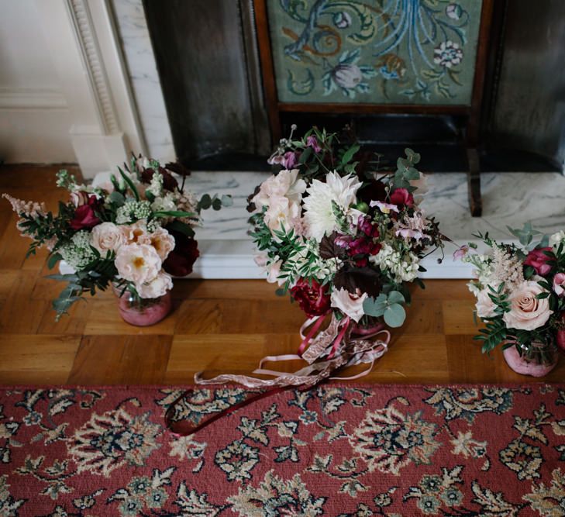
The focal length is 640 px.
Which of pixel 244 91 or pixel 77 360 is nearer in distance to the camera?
pixel 77 360

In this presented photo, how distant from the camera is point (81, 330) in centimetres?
175

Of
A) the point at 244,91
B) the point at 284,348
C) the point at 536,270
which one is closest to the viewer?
the point at 536,270

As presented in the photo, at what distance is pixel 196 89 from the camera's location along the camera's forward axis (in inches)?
79.7

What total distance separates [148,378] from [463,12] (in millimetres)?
1245

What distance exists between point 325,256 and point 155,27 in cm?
98

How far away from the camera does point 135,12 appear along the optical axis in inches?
71.5

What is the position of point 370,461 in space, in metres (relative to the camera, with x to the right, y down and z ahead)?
(0.20, 0.45, 1.43)

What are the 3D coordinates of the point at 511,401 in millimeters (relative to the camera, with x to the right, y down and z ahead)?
(538, 337, 1510)

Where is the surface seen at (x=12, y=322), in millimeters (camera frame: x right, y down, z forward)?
(-746, 176, 1780)

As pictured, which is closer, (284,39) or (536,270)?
(536,270)

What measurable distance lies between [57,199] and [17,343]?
0.60 metres

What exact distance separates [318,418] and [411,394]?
23 cm

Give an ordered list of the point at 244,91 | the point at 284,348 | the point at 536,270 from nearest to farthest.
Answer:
the point at 536,270 < the point at 284,348 < the point at 244,91

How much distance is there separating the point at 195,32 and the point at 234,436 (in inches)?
45.8

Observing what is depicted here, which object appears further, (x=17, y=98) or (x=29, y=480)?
(x=17, y=98)

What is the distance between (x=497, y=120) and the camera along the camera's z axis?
2.00 m

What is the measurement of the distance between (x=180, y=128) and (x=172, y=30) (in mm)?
324

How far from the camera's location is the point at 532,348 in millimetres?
1498

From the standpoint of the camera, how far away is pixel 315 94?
1.88 metres

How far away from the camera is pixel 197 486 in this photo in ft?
4.64

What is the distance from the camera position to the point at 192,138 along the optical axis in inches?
84.0

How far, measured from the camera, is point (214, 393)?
5.19 ft
